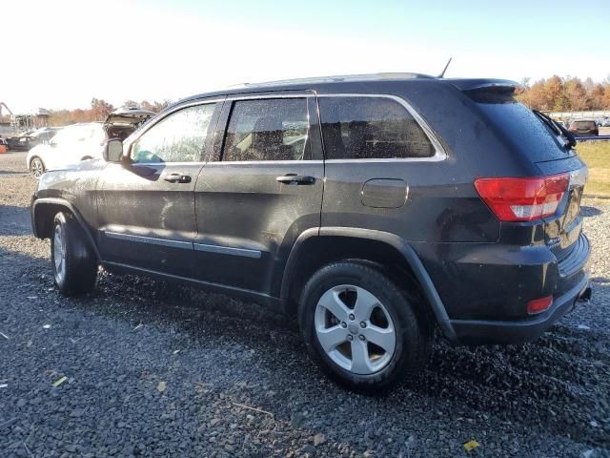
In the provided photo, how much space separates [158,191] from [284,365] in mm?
1637

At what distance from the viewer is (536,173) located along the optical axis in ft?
8.50

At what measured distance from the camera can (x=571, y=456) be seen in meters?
2.51

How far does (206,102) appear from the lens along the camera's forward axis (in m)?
3.89

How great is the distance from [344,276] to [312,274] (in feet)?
1.24

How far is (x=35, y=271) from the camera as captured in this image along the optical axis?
570 cm

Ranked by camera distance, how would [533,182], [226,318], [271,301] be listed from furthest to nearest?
[226,318] → [271,301] → [533,182]

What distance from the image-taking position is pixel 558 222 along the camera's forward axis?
2.74m

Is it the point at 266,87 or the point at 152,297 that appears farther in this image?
the point at 152,297

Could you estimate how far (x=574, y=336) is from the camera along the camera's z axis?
3.86 meters

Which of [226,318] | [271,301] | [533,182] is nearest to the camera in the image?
[533,182]

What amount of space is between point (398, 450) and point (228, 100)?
2575mm

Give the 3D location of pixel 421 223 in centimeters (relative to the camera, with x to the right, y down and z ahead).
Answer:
(62, -3, 272)

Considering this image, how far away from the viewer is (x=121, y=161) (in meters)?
4.26

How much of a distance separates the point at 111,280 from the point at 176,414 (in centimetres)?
296

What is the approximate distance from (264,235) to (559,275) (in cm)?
175

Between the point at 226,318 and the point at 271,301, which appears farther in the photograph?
the point at 226,318

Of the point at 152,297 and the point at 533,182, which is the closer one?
the point at 533,182

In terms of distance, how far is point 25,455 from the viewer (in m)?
2.54

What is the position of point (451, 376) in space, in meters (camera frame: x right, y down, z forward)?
(0.94, 0.94, 3.29)

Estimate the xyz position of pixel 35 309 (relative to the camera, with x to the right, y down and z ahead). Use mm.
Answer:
(-2378, 711, 4539)

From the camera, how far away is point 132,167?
4219 millimetres

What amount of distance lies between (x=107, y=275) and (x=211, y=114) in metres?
2.75
